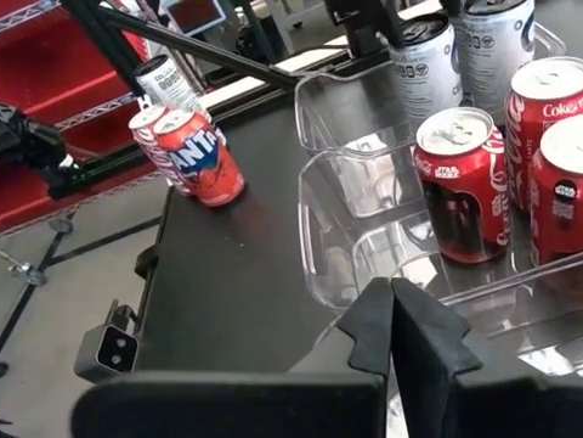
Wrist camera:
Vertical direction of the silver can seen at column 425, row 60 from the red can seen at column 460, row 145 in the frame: up
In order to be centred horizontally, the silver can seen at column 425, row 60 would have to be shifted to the left.
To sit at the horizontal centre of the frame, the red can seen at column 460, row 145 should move left.
